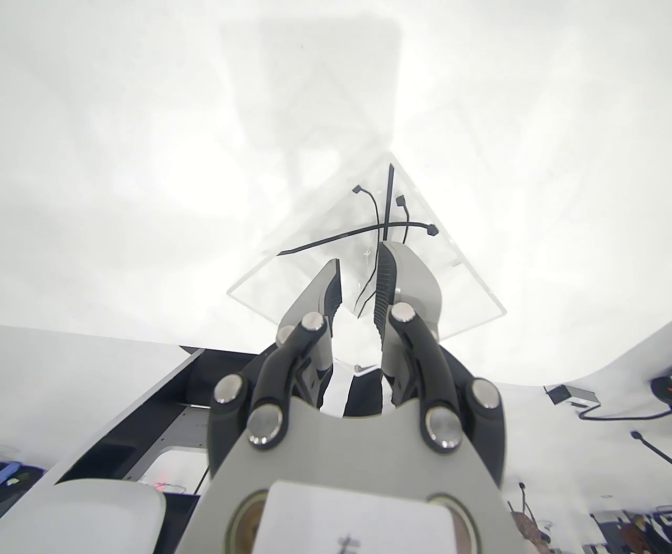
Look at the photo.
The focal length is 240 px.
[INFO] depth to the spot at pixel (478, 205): 12.2 centimeters
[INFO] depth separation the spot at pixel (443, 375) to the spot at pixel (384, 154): 4.2 centimeters
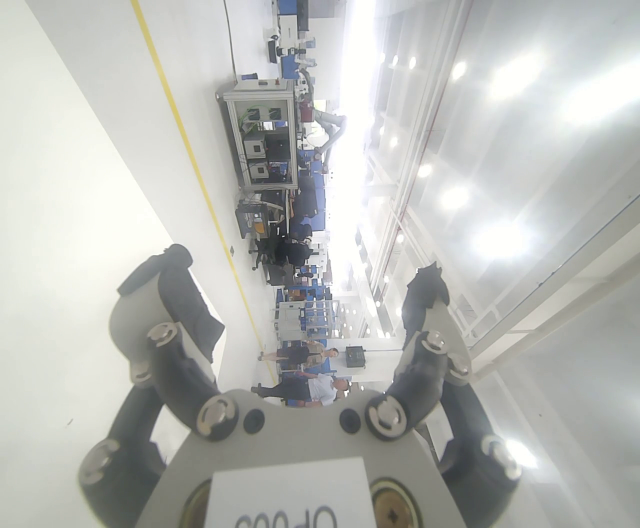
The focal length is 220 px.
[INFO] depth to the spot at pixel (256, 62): 391.7 centimeters
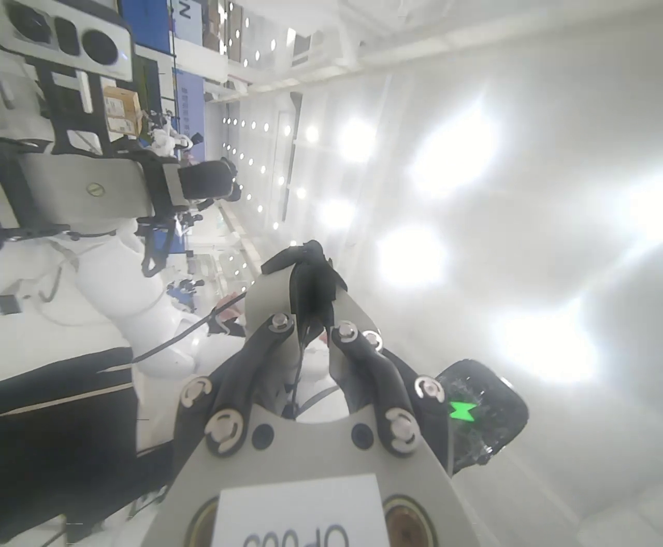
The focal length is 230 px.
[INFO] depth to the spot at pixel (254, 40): 526.0 centimeters
